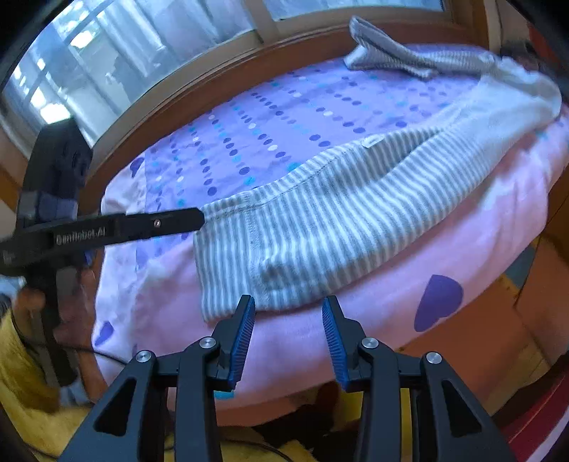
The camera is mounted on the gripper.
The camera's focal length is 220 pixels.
Which one is more in the foreground, the surface at (359, 277) or the surface at (323, 66)?
(1) the surface at (323, 66) (2) the surface at (359, 277)
Answer: (2) the surface at (359, 277)
Which one's further back, the surface at (223, 70) or the surface at (434, 103)?
(1) the surface at (434, 103) (2) the surface at (223, 70)
Answer: (2) the surface at (223, 70)
Quick sanity check: the surface at (419, 164) more than 22cm out from the camera?
(1) No (2) Yes
Answer: (1) No
Does the surface at (345, 389) sit beyond the 3cm mark from the camera?
(1) Yes (2) No
Answer: (1) Yes
Check whether the distance from the camera to the surface at (382, 122) is below 8cm.
(1) No (2) Yes
Answer: (1) No
